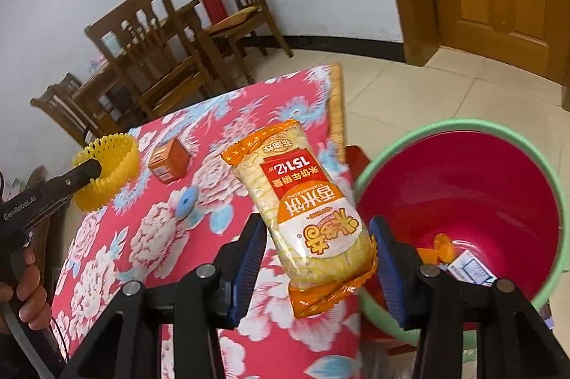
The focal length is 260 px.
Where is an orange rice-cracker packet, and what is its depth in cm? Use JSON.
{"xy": [303, 199], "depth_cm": 11.3}
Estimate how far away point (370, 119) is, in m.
1.154
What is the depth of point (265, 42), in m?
2.126
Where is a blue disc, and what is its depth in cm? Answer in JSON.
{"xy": [187, 202], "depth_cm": 30.5}
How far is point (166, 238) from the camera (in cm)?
27.8
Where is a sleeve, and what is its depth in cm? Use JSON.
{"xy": [108, 169], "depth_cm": 18.8}
